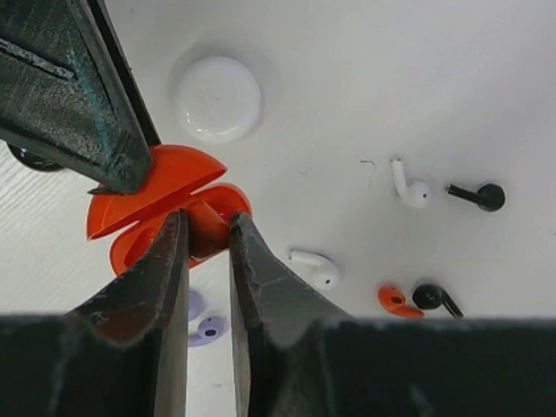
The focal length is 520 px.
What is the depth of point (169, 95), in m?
0.31
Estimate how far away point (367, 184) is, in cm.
30.7
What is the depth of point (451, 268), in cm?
30.8
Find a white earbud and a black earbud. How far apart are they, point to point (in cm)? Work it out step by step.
White earbud: pixel (416, 194), depth ≈ 29.8 cm
Black earbud: pixel (427, 297), depth ≈ 29.9 cm
Difference in the image plane ≈ 6.1 cm
Depth difference = 29.9 − 29.8 = 0.1 cm
Distance = √(difference in the image plane² + depth difference²) = √(6.1² + 0.1²) = 6.1 cm
